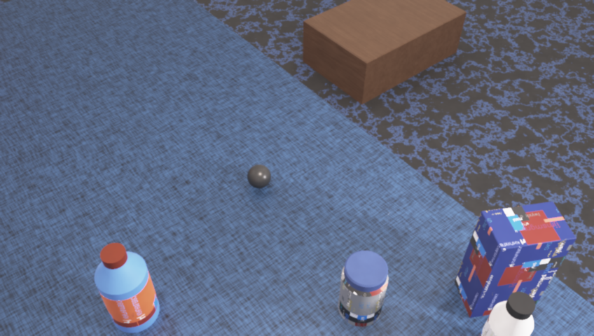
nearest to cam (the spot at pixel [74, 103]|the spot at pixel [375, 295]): The spot at pixel [375, 295]
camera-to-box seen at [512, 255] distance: 67.6 centimeters
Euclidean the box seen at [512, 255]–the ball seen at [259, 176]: 40.7 centimeters
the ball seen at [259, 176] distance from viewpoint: 91.3 centimeters
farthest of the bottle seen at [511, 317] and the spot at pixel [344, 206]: The spot at pixel [344, 206]
